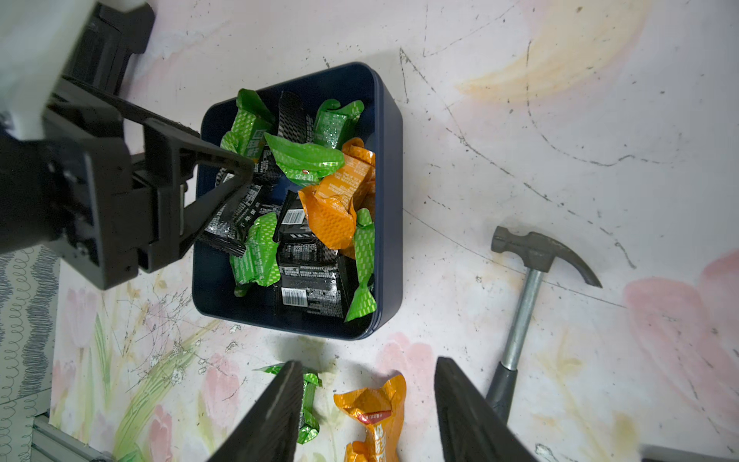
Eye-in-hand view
If the arm must grab whichever item is horizontally nearer the left edge of the image, which does it take, the hammer near (537, 249) or the green packet near (309, 427)?
the green packet
Treating the picture as a map oriented with north at the top, which is further south: the orange cookie packet near (373, 406) or the hammer near (537, 249)?
the orange cookie packet
If detections are sorted by top-left-origin y in ascending order, which comes first, the hammer near (537, 249) or the orange cookie packet near (373, 406)?
the hammer
Reading the picture like a line of English text, which of the hammer near (537, 249) or the orange cookie packet near (373, 406) would you reach last?
the hammer
